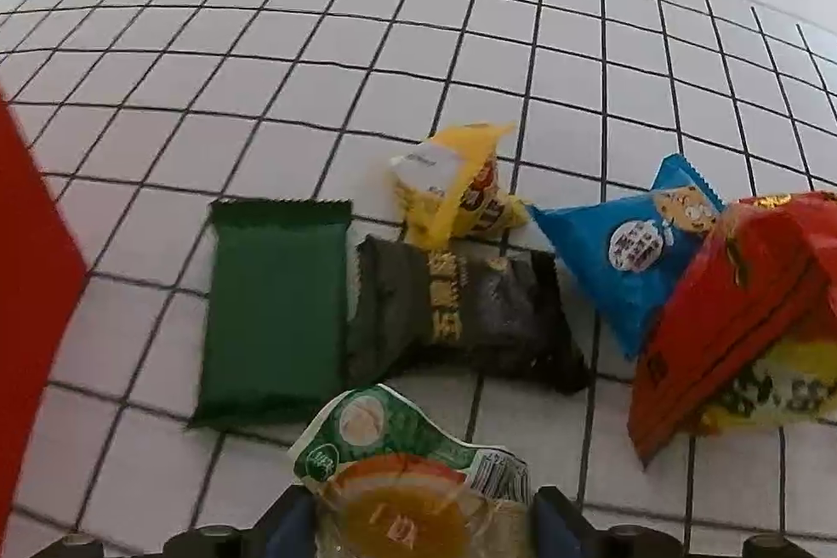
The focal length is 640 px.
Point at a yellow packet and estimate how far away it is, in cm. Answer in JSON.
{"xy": [446, 185], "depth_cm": 20.6}
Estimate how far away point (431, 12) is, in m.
0.31
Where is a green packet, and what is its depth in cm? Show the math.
Position in the image: (281, 289)
Endpoints: (207, 312), (345, 316)
Size in the image = √((345 - 207)² + (316 - 312)²) = 138 px
True size ≈ 4.6 cm
Distance = focal length × true size / size in the image = 640 × 4.6 / 138 = 21.3 cm
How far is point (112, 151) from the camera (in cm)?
25.1
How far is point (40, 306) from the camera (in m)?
0.19
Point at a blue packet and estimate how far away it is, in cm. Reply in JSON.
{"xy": [625, 250], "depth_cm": 19.5}
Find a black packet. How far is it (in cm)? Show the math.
Position in the image: (493, 316)
Endpoints: (355, 311), (565, 318)
Size in the image = √((565 - 355)² + (318 - 311)²) = 210 px
True size ≈ 6.6 cm
Distance = focal length × true size / size in the image = 640 × 6.6 / 210 = 20.1 cm
